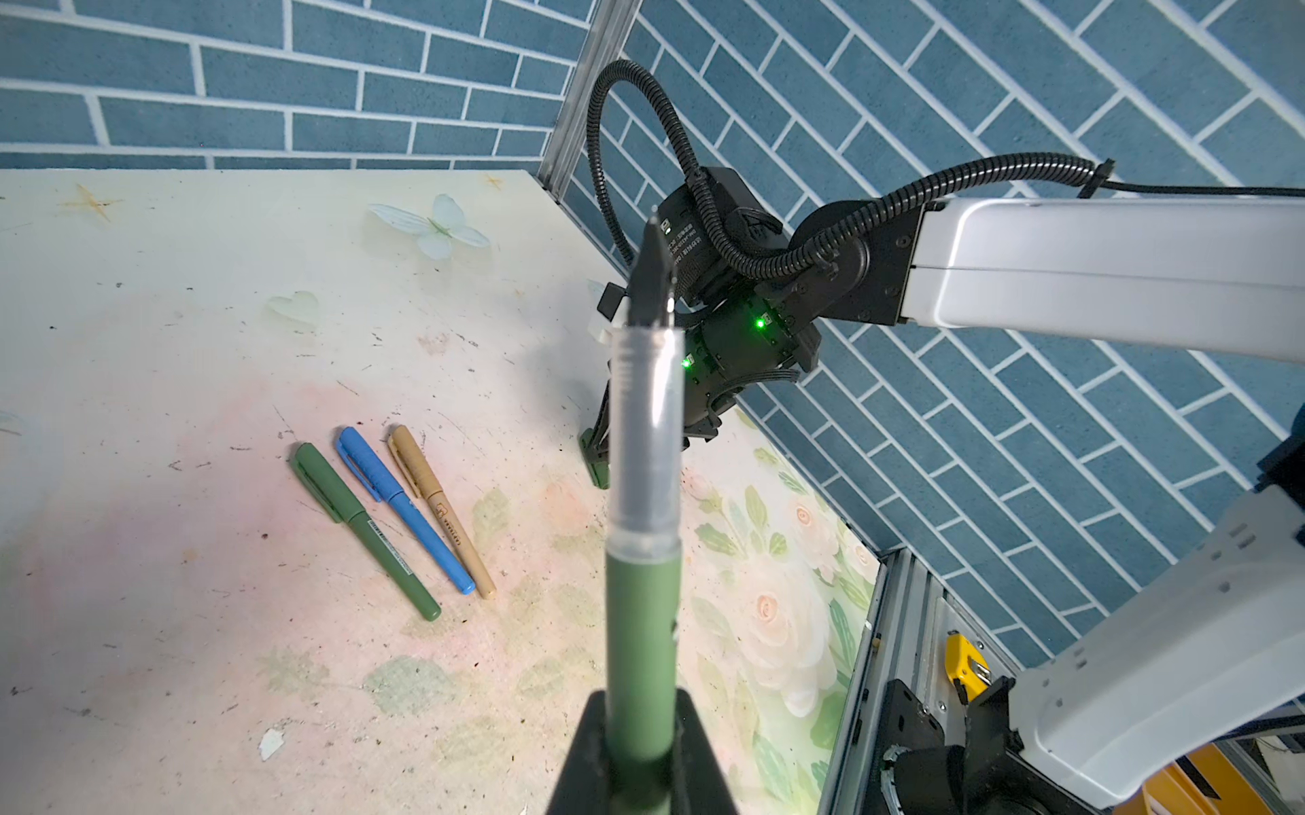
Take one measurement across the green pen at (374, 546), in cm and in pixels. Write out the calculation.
Physical size ≈ 13.5 cm
Opposite edges: (296, 449), (433, 620)
Apparent size = √((433 − 296)² + (620 − 449)²) = 219 px
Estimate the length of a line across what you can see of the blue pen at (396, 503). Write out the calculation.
Physical size ≈ 13.5 cm
Opposite edges: (340, 433), (469, 593)
Apparent size = √((469 − 340)² + (593 − 433)²) = 206 px
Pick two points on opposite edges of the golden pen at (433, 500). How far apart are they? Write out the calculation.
Physical size ≈ 13.3 cm
Opposite edges: (392, 429), (489, 597)
Apparent size = √((489 − 392)² + (597 − 429)²) = 194 px
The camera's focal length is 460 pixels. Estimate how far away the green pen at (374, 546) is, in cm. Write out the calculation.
Distance = focal length × physical size / apparent size = 460 × 13.5 / 219 = 28.4 cm
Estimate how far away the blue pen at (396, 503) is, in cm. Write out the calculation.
Distance = focal length × physical size / apparent size = 460 × 13.5 / 206 = 30.1 cm
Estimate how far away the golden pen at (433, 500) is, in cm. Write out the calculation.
Distance = focal length × physical size / apparent size = 460 × 13.3 / 194 = 31.5 cm
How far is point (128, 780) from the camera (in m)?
0.197
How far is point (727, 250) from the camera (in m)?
0.268
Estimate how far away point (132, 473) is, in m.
0.252
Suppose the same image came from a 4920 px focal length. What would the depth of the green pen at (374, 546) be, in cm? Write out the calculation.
Distance = focal length × physical size / apparent size = 4920 × 13.5 / 219 = 303.3 cm
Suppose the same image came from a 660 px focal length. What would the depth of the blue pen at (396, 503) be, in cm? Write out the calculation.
Distance = focal length × physical size / apparent size = 660 × 13.5 / 206 = 43.3 cm
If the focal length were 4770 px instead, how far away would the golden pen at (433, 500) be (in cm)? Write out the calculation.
Distance = focal length × physical size / apparent size = 4770 × 13.3 / 194 = 327.0 cm
